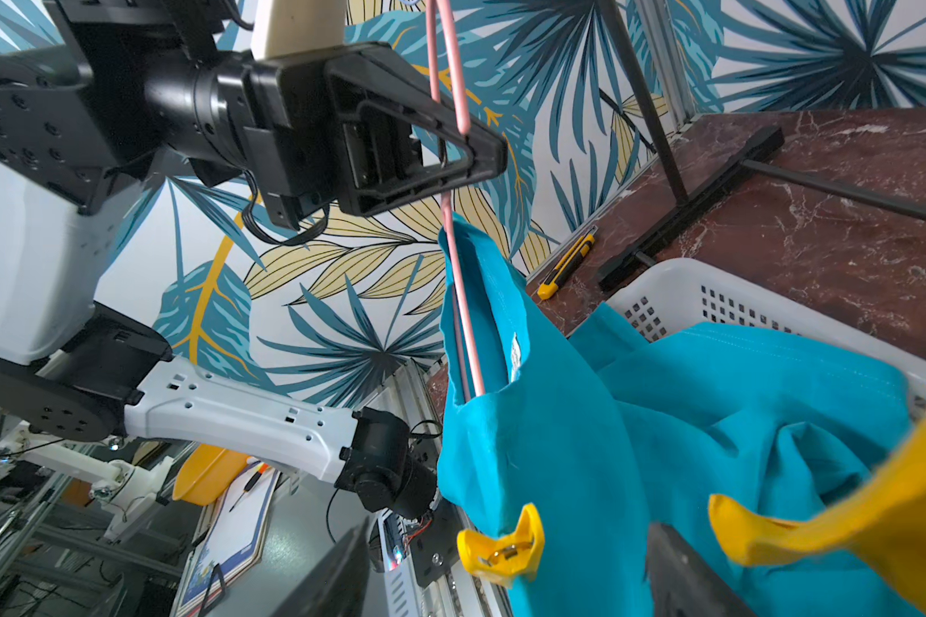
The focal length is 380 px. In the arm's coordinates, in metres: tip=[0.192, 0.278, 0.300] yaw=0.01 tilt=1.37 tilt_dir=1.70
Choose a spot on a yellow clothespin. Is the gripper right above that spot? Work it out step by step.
Yellow clothespin: pixel (501, 559)
Where the gripper would land: below the picture
Gap right in the picture ≈ -0.029 m
Gap up in the picture ≈ 0.016 m
Picture right, in the arm's axes = (cos(yaw), sin(yaw)) = (cos(0.01), sin(0.01)) = (1.000, 0.010)
Picture up, in the arm's axes = (-sin(yaw), cos(yaw)) = (-0.010, 1.000)
Move = gap right × picture right + gap up × picture up = -0.029 × (1.000, 0.010) + 0.016 × (-0.010, 1.000) = (-0.029, 0.016) m
Goal = tip + move = (0.192, 0.278) + (-0.029, 0.016) = (0.163, 0.294) m
Distance to move = √((-0.029)² + 0.016²) = 0.033 m
Lined up (within 0.02 m)? 0.033 ≥ 0.02, so no
